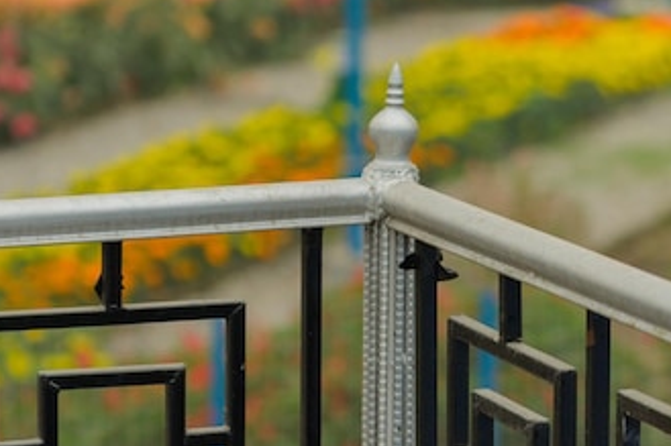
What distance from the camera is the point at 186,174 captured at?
14.6m

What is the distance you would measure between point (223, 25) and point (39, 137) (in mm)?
1392

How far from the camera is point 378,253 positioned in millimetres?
3107

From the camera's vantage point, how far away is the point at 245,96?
14933 millimetres

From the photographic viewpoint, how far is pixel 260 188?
10.1 ft

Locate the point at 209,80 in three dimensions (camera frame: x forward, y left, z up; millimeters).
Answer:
(14898, 722, 815)

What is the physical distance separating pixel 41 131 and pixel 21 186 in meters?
0.32

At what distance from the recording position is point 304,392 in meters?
3.15

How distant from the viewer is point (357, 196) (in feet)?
10.2

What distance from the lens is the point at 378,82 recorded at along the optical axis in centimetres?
1490

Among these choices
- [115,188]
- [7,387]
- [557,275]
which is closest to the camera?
[557,275]

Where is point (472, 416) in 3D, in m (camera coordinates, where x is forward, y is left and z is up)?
(2.95, -0.15, -0.22)

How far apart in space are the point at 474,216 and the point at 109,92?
1184 centimetres

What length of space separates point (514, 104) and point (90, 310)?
12.4 meters

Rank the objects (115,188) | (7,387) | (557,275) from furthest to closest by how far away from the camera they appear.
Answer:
(115,188) → (7,387) → (557,275)

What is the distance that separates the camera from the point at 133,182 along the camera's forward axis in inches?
566

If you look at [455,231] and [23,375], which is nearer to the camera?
[455,231]

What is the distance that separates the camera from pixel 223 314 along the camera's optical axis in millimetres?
3044

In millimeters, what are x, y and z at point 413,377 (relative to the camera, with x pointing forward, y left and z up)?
(3123, -93, -186)

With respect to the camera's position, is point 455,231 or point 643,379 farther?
point 643,379

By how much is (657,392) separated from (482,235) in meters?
9.71

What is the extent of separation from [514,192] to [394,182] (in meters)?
11.9

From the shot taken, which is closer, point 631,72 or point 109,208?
point 109,208
